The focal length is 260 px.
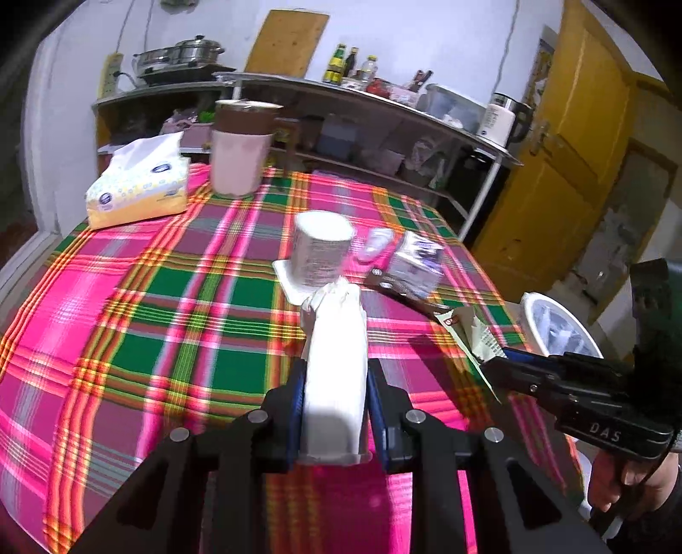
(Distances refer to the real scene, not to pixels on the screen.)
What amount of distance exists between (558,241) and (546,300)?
1172 mm

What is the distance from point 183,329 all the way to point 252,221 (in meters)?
0.170

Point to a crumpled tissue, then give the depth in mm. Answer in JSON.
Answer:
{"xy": [335, 336], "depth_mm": 109}

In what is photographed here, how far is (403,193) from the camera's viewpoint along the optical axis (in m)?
1.201

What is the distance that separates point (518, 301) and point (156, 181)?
1770 millimetres

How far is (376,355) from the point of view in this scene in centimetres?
19.7

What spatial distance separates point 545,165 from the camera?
0.782m

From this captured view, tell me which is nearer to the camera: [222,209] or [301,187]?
[222,209]

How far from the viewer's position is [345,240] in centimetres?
19.7

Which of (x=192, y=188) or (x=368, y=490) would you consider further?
(x=192, y=188)

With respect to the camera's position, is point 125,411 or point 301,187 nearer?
point 125,411

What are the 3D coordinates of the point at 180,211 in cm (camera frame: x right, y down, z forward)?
(-18.8, -10.3, 25.9)

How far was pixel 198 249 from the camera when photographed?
0.231 meters

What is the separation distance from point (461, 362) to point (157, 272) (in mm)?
285

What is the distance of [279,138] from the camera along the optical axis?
101.5 centimetres

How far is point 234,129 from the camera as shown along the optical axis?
25.7 centimetres

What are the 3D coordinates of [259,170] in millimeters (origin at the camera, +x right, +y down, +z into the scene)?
(-110, -178, 323)

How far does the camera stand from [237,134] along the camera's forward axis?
26.2 centimetres
